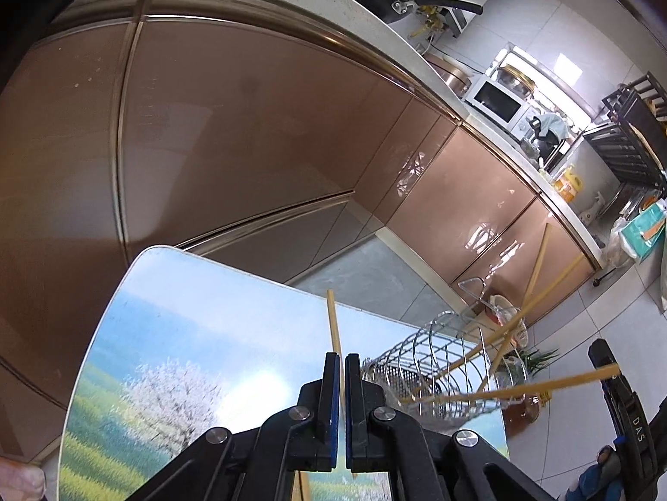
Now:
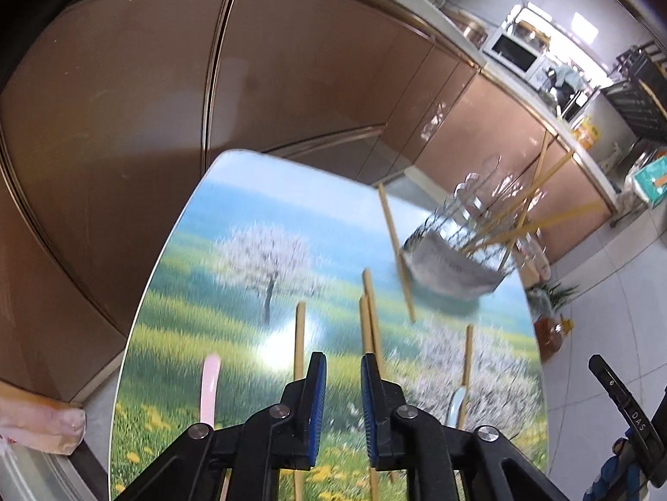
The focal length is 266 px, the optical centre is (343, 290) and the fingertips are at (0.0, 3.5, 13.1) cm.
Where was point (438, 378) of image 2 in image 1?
out of view
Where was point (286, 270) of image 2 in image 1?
[202, 425]
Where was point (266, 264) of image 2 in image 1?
[179, 419]
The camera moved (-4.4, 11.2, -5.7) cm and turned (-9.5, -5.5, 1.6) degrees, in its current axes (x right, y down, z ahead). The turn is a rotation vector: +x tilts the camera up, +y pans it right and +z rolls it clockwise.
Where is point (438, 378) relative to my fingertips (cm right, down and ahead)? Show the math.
Match in image 1: out of view, so can't triangulate
Depth ≈ 28.3 cm
Right of the camera ≈ 11.1 cm
Down from the camera ≈ 10.1 cm
From the fingertips = (right, down, depth) - fingertips = (11.1, 10.1, 28.3) - (0.0, 3.5, 13.1) = (11.1, 6.6, 15.2) cm
Would closing now pinch that exact spot? no
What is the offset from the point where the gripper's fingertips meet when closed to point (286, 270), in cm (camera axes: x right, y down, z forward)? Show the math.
Match in image 1: (202, 425)
Lens distortion: too large to triangulate
Depth ≈ 27.7 cm
Right of the camera = (x - centre x) · depth / focal length = (286 - 343) · 27.7 / 266 = -5.9 cm
Down from the camera = (y - centre y) · depth / focal length = (270 - 290) · 27.7 / 266 = -2.1 cm
From the fingertips = (right, down, depth) - fingertips = (-5.9, -2.1, 27.7) - (0.0, 3.5, 13.1) = (-5.9, -5.6, 14.6) cm
Would closing now pinch that exact spot? no
